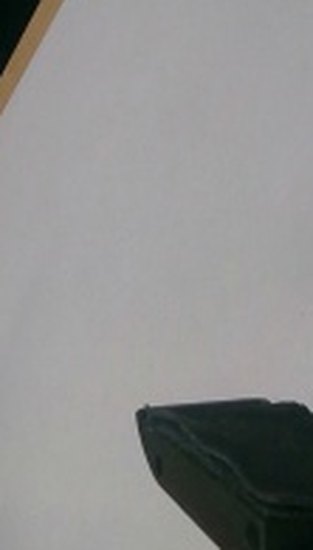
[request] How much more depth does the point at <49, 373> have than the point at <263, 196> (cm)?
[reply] 8.5 cm
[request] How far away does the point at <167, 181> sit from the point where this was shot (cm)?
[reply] 27.5 cm
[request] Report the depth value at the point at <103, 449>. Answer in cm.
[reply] 26.6 cm
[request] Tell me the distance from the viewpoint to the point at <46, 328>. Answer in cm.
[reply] 32.7 cm
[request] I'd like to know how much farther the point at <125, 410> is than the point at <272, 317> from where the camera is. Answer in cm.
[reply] 4.8 cm
